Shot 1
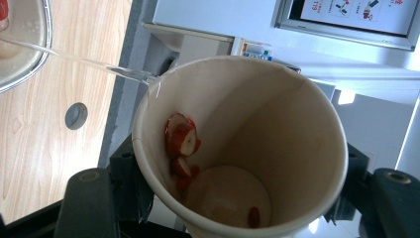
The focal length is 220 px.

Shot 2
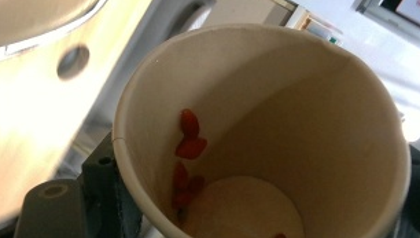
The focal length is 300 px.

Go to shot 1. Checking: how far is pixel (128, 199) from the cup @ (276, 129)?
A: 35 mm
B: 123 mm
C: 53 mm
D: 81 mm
D

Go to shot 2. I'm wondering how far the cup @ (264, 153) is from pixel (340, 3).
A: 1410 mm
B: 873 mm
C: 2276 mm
A

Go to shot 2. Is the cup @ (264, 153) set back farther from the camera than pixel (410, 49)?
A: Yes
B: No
B

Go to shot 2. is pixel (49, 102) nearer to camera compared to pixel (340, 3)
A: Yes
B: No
A

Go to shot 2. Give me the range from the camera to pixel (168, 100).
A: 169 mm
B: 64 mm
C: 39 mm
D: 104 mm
D

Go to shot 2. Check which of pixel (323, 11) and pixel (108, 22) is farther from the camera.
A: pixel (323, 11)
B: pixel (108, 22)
A

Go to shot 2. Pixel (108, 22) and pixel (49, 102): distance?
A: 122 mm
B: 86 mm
A

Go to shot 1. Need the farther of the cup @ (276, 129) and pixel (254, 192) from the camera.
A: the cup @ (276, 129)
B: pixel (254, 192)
B

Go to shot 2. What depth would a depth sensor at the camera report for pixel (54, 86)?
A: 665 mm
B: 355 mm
B

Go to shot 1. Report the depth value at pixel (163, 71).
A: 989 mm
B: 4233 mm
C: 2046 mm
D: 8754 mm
C

